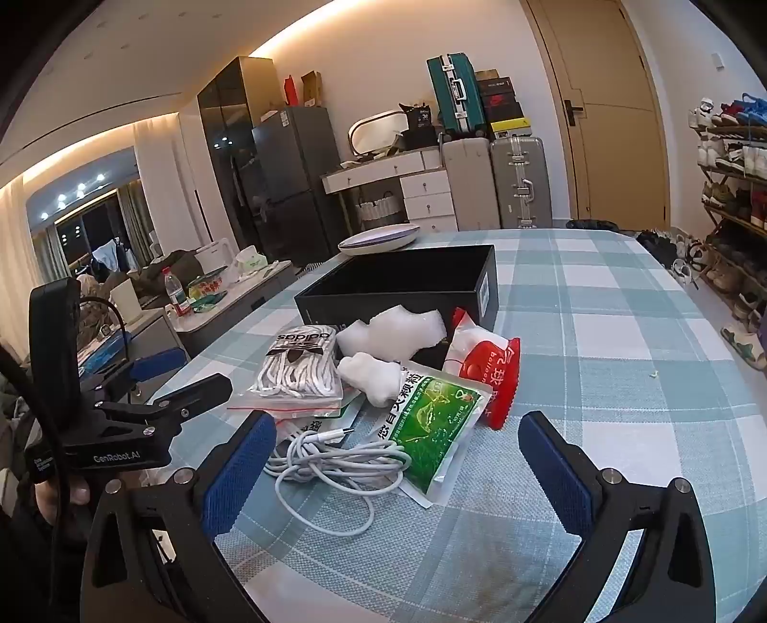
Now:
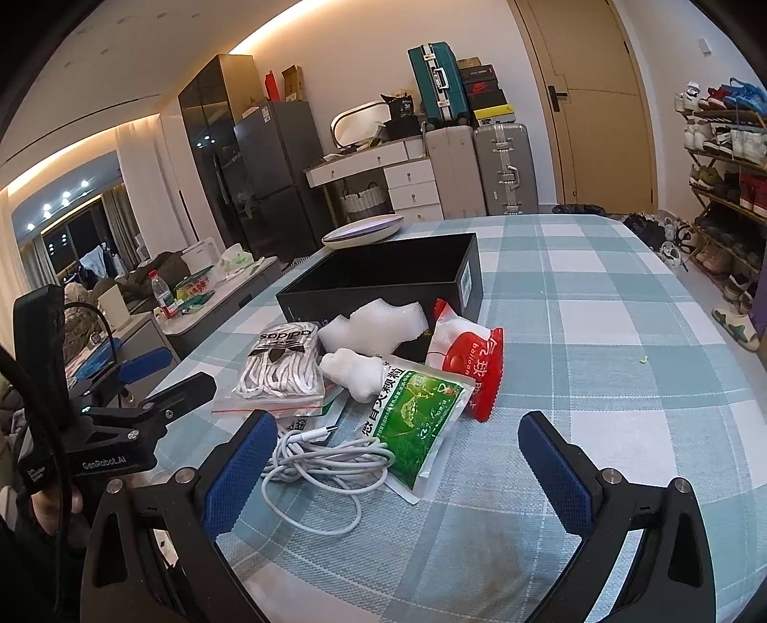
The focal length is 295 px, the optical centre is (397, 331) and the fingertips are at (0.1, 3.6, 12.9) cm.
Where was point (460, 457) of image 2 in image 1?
[474, 464]
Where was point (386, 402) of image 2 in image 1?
[403, 406]
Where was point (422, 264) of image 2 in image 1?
[439, 273]
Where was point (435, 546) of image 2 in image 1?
[447, 550]
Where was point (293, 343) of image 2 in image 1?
[311, 345]
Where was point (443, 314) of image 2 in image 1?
[462, 323]
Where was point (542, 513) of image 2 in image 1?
[552, 521]
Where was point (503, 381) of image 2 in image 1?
[518, 390]
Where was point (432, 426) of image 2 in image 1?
[449, 431]
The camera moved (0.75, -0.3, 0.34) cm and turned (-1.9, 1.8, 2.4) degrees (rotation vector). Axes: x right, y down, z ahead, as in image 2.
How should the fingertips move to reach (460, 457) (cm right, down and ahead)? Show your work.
Match in image 1: (474, 464)
Lens distortion: too large to triangulate
Estimated depth ≈ 18.3 cm
Right of the camera ≈ 4.3 cm
Down from the camera ≈ 8.5 cm
Offset = (right, down, depth) − fingertips = (4.3, 8.5, 18.3) − (0.1, 3.6, 12.9) = (4.2, 4.9, 5.4) cm
Between the fingers? no
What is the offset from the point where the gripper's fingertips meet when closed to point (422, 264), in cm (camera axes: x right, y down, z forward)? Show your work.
Match in image 1: (439, 273)
Lens distortion: small
With the camera's turn undone = (439, 273) rotated by (1.9, -1.8, -2.4) degrees = (427, 261)
Shift in x = 427 − 422 = 5 px, too small to triangulate
Estimated depth ≈ 35.9 cm
Right of the camera ≈ 3.1 cm
Down from the camera ≈ -8.4 cm
Offset = (right, down, depth) − fingertips = (3.1, -8.4, 35.9) − (0.1, 3.6, 12.9) = (3.0, -12.0, 23.0) cm
Between the fingers? no
